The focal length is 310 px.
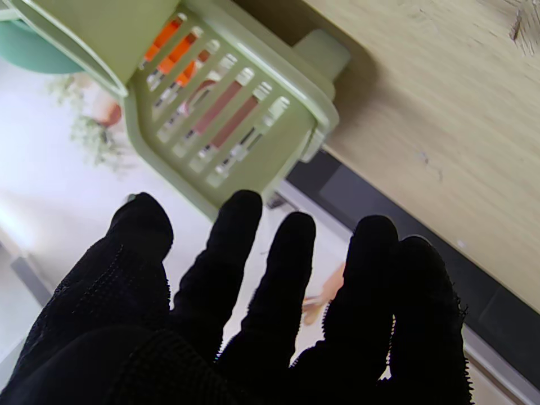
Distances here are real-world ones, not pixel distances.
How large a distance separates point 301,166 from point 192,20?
47.9 cm

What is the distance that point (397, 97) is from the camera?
297 mm

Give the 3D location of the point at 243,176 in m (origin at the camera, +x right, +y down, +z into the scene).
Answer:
(-0.024, -0.023, 0.268)

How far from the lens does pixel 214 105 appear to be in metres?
0.266

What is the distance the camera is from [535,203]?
28.6 cm

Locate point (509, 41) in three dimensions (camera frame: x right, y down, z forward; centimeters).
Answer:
(12.5, -8.5, 17.7)

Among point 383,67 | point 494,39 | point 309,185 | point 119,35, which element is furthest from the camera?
point 309,185

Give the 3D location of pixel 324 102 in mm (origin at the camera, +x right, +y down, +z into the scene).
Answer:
(44, -83, 264)

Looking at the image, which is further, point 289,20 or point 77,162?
point 77,162

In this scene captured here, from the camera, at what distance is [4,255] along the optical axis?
76.9 centimetres

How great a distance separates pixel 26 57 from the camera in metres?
0.281

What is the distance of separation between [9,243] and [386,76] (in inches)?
38.76

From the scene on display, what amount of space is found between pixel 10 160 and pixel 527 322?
1218mm

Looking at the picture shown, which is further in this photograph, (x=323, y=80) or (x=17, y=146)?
(x=17, y=146)

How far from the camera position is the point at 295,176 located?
72.5cm

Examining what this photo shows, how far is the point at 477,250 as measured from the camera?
48.7 cm

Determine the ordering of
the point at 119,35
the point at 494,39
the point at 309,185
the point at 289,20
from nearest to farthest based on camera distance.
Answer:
the point at 494,39 < the point at 119,35 < the point at 289,20 < the point at 309,185

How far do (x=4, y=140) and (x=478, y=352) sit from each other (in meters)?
1.205

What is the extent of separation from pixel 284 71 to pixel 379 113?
5.33 inches

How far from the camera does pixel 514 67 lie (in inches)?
7.42

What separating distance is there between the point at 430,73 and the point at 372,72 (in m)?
0.063

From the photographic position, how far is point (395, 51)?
0.245m

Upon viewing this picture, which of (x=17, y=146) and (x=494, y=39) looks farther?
(x=17, y=146)
